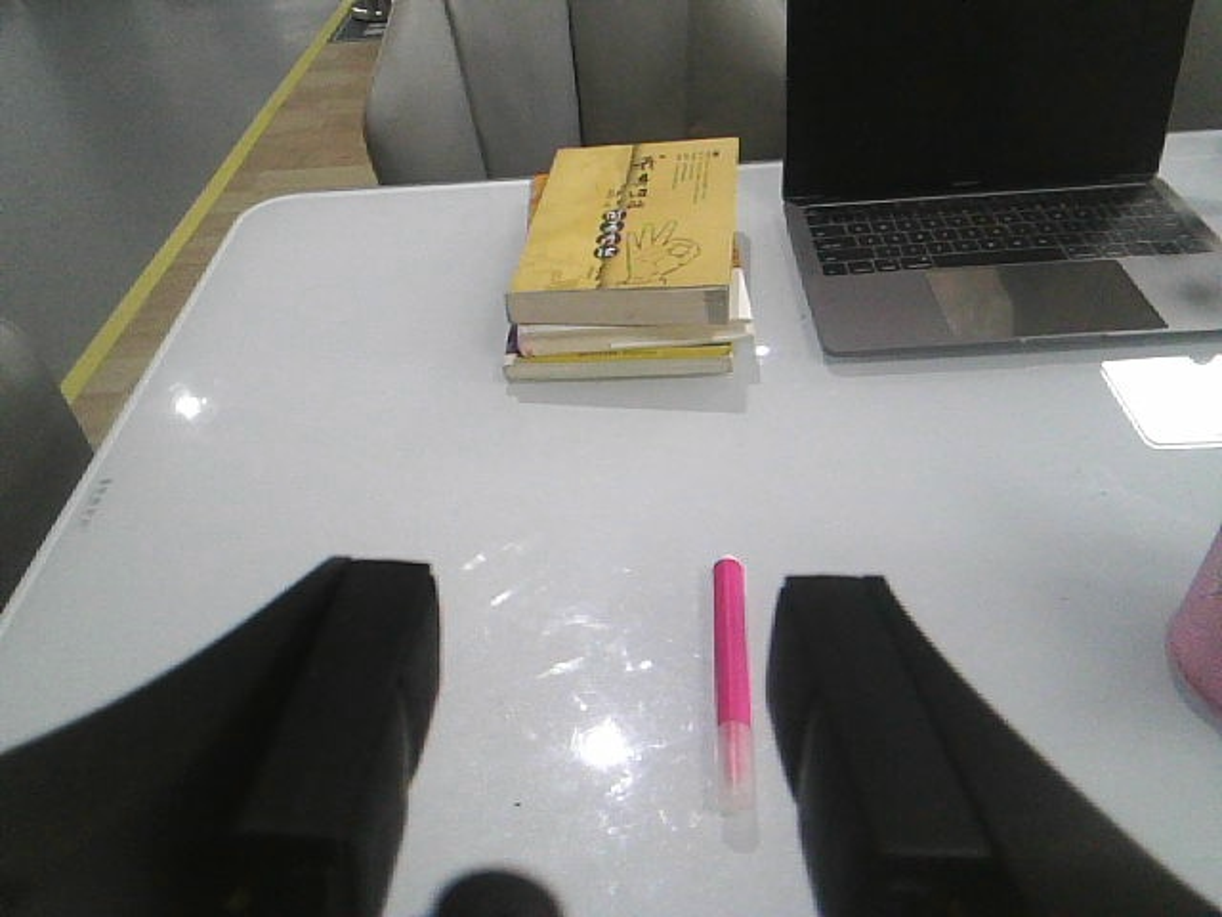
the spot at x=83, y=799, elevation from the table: 32.9 cm
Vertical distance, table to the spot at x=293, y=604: 31.4 cm
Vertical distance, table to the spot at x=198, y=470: 0.0 cm
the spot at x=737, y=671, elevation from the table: 1.7 cm
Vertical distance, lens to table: 39.0 cm
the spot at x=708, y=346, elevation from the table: 1.8 cm
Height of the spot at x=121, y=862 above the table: 33.0 cm
